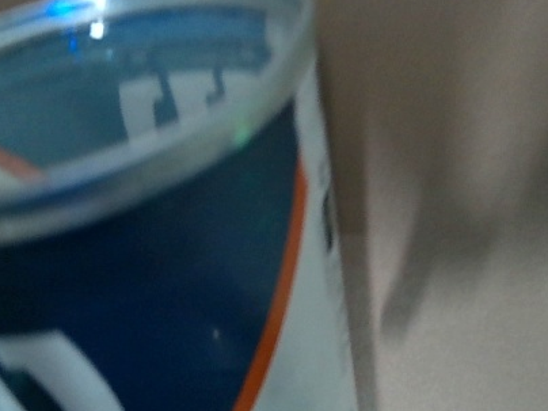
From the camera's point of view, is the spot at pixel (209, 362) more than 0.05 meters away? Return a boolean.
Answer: True
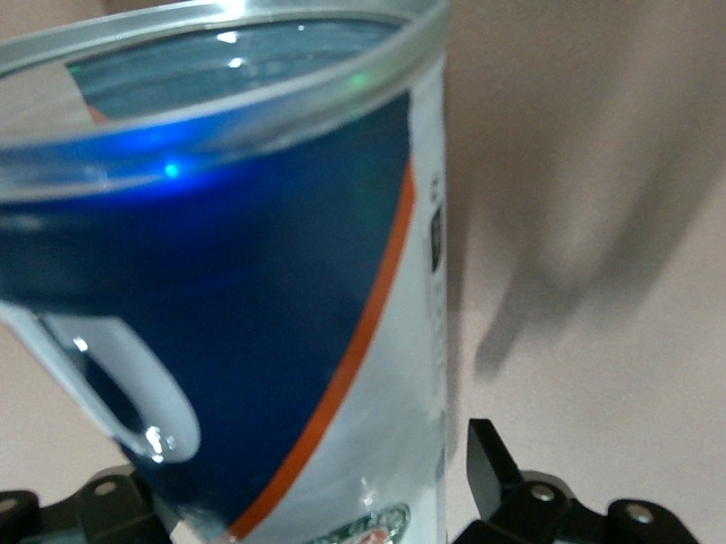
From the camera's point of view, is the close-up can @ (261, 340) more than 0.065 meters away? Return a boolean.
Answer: True
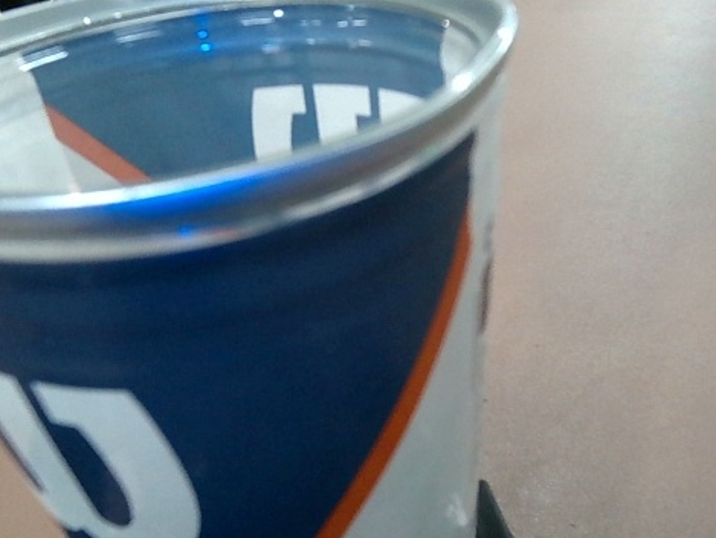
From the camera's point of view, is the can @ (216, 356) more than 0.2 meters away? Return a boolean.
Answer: False
